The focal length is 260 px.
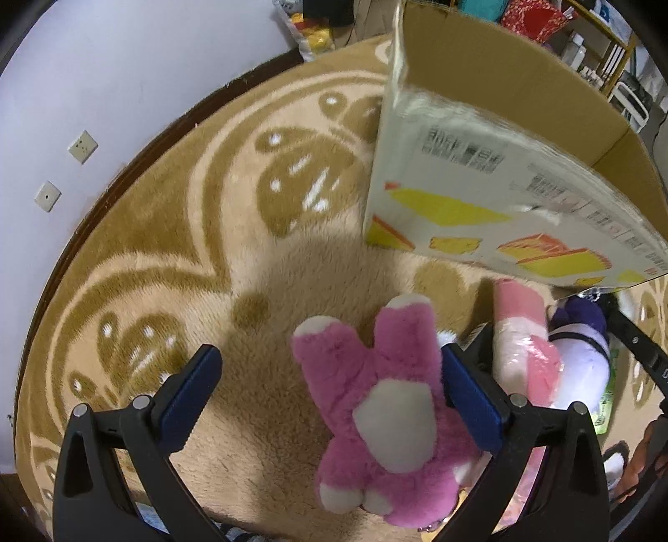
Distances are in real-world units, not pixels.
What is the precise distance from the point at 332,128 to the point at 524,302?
7.76 inches

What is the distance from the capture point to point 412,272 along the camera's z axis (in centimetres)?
15.1

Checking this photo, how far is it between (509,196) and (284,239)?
0.440 feet

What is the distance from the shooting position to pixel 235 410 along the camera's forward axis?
123 mm

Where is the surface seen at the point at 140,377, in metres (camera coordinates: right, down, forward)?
(-0.128, 0.071, 0.128)

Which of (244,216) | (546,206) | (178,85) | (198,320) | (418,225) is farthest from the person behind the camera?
(178,85)

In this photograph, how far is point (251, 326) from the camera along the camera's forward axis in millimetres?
137

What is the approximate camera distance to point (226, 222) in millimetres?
175

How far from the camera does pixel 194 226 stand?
17.4 cm

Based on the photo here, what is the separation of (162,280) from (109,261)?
7.0cm

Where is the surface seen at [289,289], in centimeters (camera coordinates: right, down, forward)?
(-2.4, 1.0, 14.7)

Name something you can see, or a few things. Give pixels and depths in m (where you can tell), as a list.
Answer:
- pink wrapped roll (522, 345): 0.098 m
- pink plush bear (383, 413): 0.089 m
- purple plush (585, 345)
- open cardboard box (493, 174): 0.069 m

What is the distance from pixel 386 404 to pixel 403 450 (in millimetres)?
22

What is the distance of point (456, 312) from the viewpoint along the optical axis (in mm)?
144

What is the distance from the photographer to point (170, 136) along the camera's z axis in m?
0.736

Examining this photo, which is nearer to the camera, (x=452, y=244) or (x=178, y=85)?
(x=452, y=244)

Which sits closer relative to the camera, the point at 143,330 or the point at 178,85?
the point at 143,330

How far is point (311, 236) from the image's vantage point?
0.160 meters
